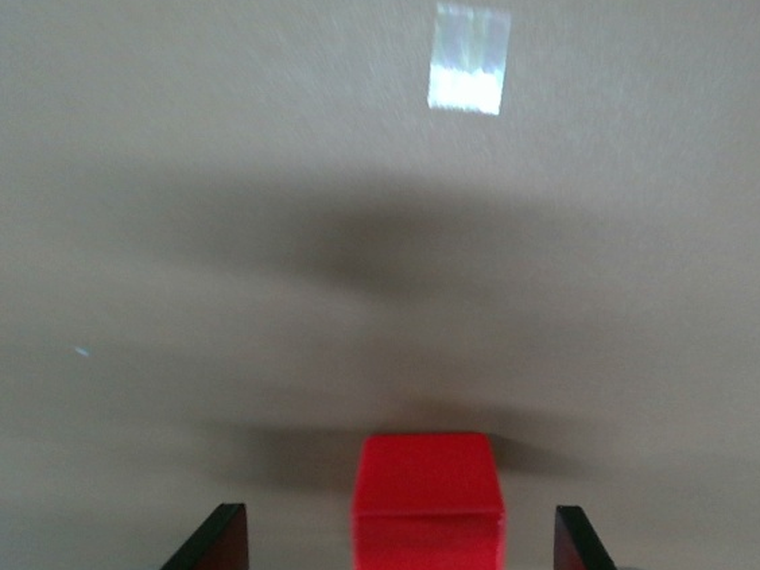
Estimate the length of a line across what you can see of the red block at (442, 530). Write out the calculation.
Actual size ≈ 4.7 cm
Opposite edges: (353, 533), (503, 528)
Size in the image = √((503 − 353)² + (533 − 528)²) = 150 px
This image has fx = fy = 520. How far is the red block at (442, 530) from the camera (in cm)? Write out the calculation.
Distance = focal length × actual size ÷ size in the image = 520 × 4.7 ÷ 150 = 16.3 cm
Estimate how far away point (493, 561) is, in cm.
16.9
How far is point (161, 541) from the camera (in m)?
0.218
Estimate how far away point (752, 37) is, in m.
0.165
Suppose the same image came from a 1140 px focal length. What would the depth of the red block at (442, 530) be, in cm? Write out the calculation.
Distance = focal length × actual size ÷ size in the image = 1140 × 4.7 ÷ 150 = 35.7 cm
